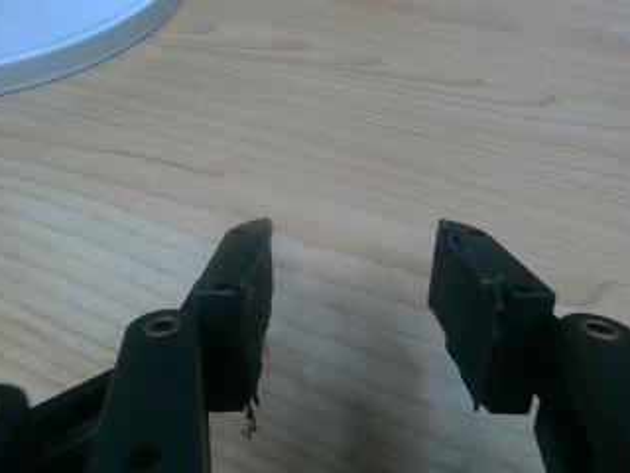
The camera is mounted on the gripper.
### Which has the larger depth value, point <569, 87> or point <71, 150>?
My answer is point <569, 87>.

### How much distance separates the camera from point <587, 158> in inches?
That's 6.7 in.

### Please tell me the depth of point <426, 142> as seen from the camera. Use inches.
It's roughly 6.7 in from the lens.

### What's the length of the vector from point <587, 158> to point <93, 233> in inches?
roughly 7.3 in

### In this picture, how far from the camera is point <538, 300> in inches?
2.7 in.

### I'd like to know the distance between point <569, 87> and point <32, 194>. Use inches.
It's about 9.0 in.

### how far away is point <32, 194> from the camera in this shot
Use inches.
Point <32, 194> sits about 5.7 in away.

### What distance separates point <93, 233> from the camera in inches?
Around 5.4 in.

